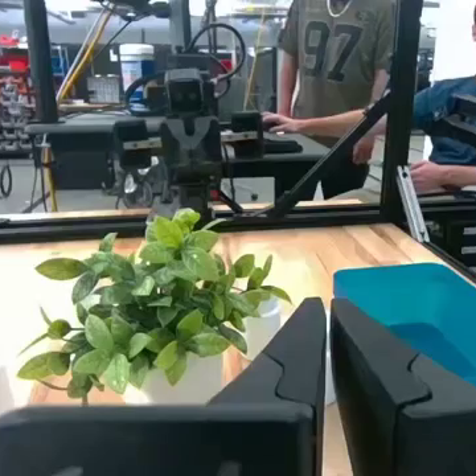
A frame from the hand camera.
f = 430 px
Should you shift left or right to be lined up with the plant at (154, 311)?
left
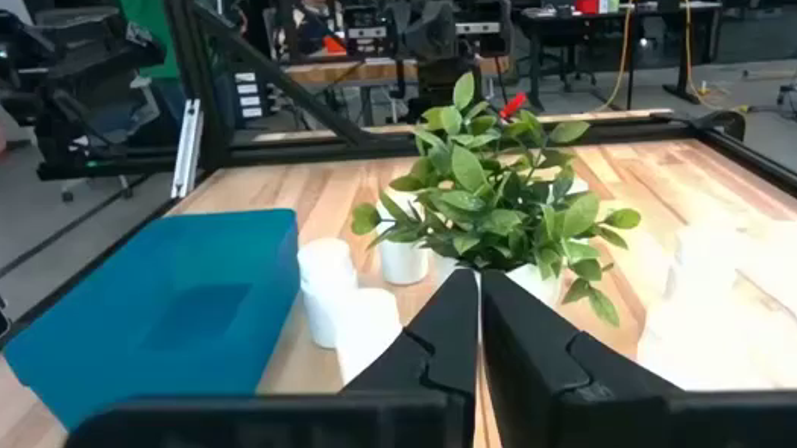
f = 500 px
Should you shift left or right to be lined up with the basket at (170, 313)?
left
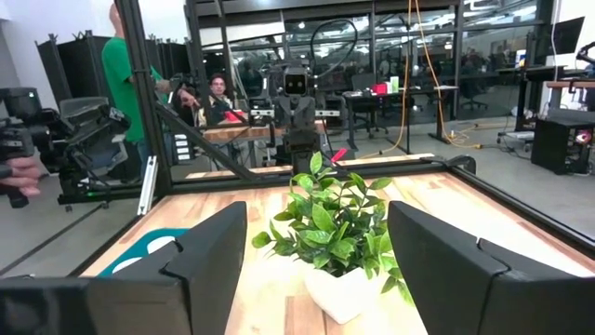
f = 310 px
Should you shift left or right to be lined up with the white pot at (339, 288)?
right
